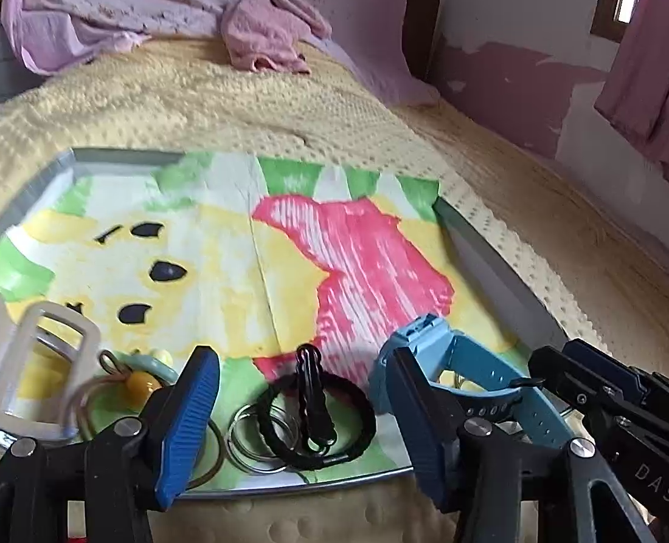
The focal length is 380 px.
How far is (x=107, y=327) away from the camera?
0.163 m

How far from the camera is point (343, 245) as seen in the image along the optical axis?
11.45 inches

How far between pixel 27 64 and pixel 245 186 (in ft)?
3.522

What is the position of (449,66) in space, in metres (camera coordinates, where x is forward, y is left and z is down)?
(1.475, -0.546, -0.927)

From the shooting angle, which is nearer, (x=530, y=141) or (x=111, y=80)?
(x=111, y=80)

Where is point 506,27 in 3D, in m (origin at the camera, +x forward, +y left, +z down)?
(1.124, -0.700, -0.942)

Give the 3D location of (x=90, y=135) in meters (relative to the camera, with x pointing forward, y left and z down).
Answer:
(0.300, 0.243, -0.136)

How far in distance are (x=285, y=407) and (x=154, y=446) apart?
0.098m

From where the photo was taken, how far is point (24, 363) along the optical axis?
98 millimetres

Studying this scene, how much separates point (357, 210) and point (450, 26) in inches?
64.41

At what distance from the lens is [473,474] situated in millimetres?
67

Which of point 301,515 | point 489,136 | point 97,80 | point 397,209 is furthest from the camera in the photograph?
point 489,136

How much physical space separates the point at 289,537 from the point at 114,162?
0.929 ft

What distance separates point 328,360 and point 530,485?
0.137m

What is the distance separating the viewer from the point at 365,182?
13.09 inches

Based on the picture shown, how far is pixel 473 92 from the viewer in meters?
1.368

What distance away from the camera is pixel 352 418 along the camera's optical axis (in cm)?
16.7

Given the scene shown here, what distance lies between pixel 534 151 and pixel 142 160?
1.237 meters

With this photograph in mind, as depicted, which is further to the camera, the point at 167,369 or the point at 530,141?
the point at 530,141

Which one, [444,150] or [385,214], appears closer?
[385,214]

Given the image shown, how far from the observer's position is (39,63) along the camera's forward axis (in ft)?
2.379

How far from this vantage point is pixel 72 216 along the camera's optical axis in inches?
8.42

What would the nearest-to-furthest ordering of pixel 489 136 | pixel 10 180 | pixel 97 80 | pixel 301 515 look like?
pixel 301 515, pixel 10 180, pixel 97 80, pixel 489 136
